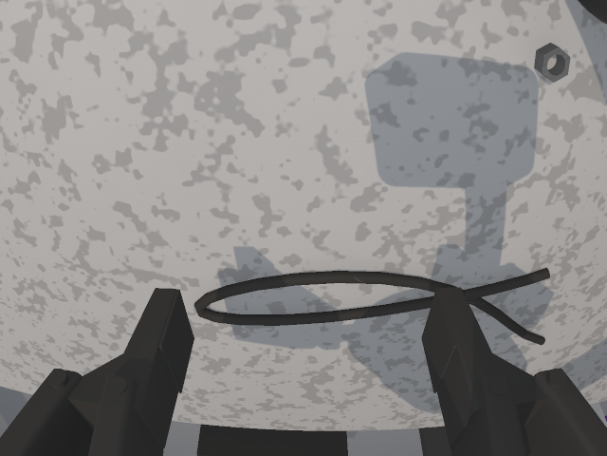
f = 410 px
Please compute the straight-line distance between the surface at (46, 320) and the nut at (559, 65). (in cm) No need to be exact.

24 centimetres.

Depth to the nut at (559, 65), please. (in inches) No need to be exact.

4 inches.

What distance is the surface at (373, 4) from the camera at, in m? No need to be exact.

0.09 metres.

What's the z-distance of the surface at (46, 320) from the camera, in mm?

175 millimetres.

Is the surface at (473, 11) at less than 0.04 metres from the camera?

No.

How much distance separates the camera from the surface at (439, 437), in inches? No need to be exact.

49 inches.

